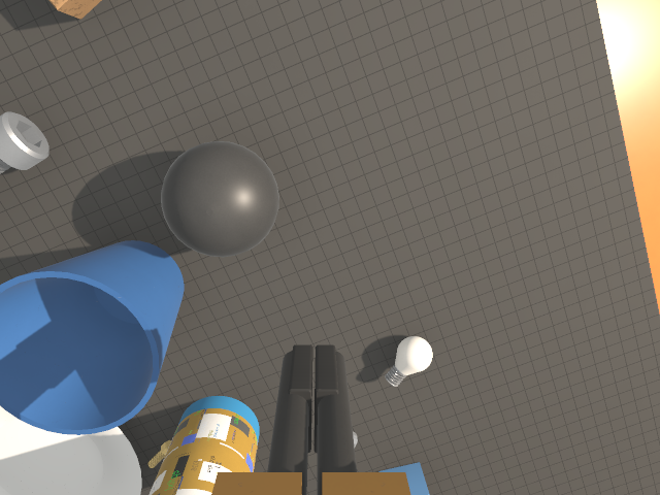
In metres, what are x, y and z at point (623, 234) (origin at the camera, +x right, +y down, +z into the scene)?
(0.204, -0.009, 0.319)

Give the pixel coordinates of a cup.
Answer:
(88,337)

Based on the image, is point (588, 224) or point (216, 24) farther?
point (588, 224)

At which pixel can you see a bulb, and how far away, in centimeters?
(409, 359), 31.5 centimeters

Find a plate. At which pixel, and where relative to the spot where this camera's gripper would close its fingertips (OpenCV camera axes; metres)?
[65,461], offset (-0.196, 0.116, 0.177)

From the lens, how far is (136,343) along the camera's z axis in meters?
0.299

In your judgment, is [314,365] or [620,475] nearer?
[314,365]

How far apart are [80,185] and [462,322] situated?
0.907ft

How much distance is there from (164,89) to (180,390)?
212mm

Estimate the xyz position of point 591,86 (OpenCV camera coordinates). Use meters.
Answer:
(0.165, -0.102, 0.289)

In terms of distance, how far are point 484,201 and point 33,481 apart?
0.398 metres

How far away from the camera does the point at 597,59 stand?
0.935ft

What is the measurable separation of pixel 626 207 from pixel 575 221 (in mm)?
35

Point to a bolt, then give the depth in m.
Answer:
(160, 455), 0.349 m

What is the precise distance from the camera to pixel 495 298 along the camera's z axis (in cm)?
33.0

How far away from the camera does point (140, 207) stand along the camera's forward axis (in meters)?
0.300

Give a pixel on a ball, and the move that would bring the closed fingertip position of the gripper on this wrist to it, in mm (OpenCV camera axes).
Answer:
[220,199], offset (-50, -72, 61)

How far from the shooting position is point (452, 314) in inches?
13.07

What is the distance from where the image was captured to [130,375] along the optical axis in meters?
0.268

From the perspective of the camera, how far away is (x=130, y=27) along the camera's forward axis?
26.9 cm

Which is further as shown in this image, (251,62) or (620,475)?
(620,475)

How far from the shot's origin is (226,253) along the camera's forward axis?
0.842 feet
